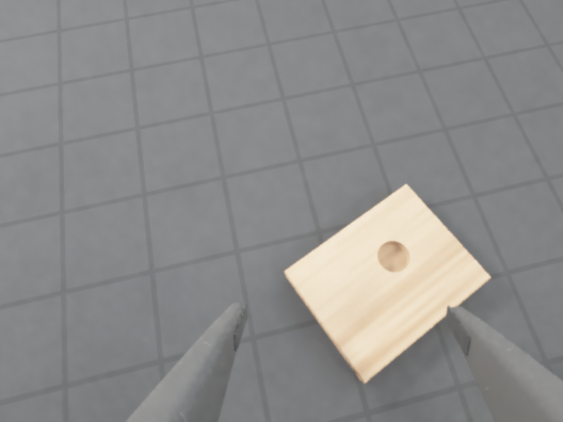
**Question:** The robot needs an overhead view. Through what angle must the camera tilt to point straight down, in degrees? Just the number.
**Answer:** 21

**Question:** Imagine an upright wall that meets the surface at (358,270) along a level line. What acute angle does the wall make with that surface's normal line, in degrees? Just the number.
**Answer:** 0

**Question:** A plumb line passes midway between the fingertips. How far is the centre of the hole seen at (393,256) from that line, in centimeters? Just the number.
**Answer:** 3

